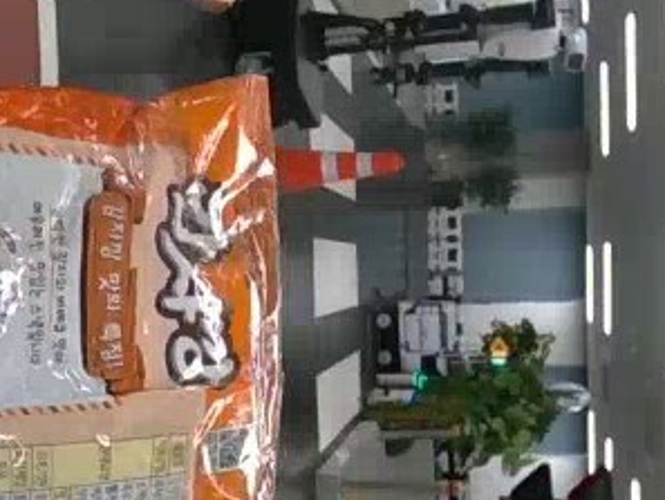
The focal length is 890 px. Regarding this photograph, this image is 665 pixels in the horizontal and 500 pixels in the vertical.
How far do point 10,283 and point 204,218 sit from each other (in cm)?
6.2

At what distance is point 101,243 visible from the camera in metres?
0.228

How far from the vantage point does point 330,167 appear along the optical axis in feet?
14.122

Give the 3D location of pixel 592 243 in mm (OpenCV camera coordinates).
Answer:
(1846, -34, 6658)

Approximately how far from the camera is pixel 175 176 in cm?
24.8

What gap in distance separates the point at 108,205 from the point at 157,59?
9.868ft

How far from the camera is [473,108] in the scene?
22.460 ft

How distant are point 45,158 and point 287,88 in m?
3.832

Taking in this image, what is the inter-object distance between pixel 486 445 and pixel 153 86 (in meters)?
4.174

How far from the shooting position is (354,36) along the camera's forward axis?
13.548 feet

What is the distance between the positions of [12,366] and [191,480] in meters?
0.065

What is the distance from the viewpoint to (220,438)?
25.5 cm

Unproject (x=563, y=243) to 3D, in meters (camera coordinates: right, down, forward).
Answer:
(1.642, -0.035, 6.656)

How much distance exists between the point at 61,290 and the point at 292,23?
3833mm

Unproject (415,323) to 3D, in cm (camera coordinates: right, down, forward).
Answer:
(57.8, 54.2, 646.4)

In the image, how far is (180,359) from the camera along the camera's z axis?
0.243 metres

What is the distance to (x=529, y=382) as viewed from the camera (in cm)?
634.2

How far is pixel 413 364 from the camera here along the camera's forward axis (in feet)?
21.086
